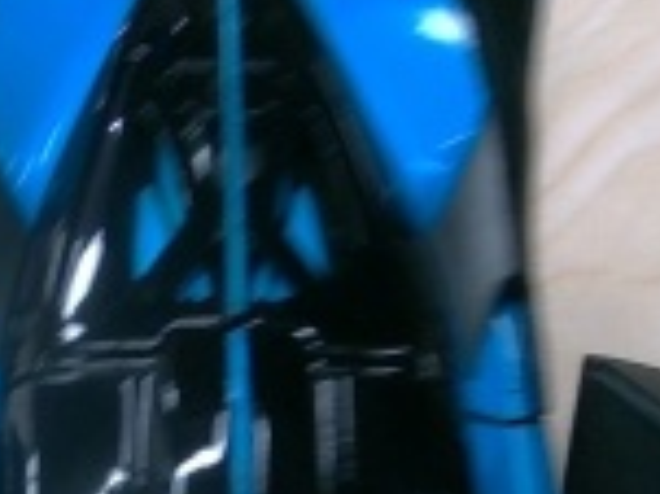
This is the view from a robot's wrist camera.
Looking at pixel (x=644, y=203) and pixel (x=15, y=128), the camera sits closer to pixel (x=15, y=128).
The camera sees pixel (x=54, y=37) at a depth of 3.4 inches.
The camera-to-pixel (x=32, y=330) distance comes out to 3.1 inches.
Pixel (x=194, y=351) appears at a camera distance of 3.1 inches.
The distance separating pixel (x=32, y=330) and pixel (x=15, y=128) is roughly 0.7 inches.
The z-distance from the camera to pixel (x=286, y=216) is 3.4 inches.
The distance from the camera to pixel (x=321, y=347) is 3.3 inches.
